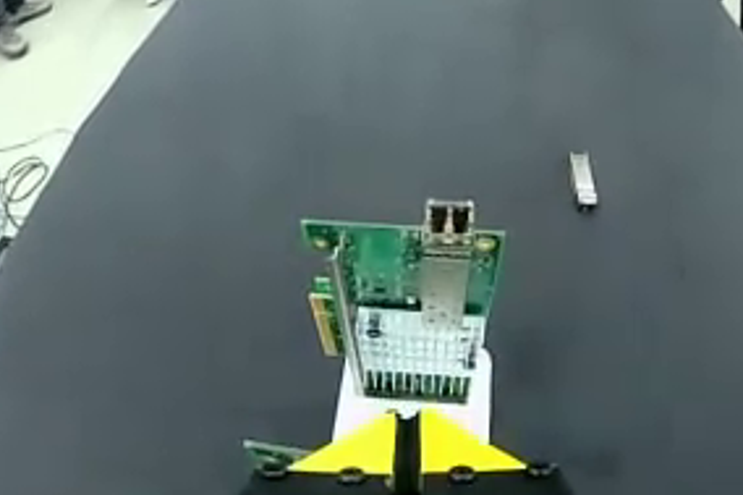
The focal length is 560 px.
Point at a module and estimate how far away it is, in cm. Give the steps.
Position in the image: (401, 302)
Opposite edges: (310, 301), (493, 301)
Apparent size = 493 − 310 = 183 px
Physical size ≈ 6.9 cm
Depth = focal length × physical size / apparent size = 560 × 6.9 / 183 = 21.1 cm
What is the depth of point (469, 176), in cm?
38.7
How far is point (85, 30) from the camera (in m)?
2.036
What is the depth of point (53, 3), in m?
2.249
